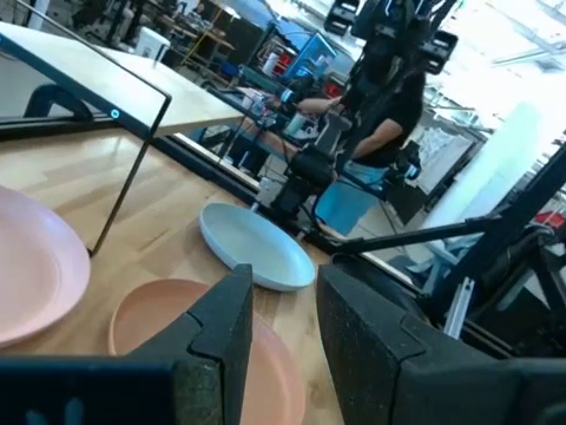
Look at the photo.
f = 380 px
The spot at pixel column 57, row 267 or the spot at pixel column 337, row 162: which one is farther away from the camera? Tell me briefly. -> That's the spot at pixel column 337, row 162.
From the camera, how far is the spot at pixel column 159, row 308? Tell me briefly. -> It's roughly 36.5 cm from the lens.
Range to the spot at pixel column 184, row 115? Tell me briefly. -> Its depth is about 44.8 cm.
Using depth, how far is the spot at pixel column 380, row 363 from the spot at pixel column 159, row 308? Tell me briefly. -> About 33.4 cm.
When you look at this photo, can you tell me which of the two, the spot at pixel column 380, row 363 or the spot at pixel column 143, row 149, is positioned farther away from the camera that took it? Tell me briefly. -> Looks like the spot at pixel column 143, row 149.
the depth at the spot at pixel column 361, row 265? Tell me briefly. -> The depth is 78.6 cm.
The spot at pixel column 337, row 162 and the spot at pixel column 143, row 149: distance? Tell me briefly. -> Roughly 45.8 cm.
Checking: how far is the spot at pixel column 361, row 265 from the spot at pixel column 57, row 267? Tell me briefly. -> Around 58.4 cm, point to point.
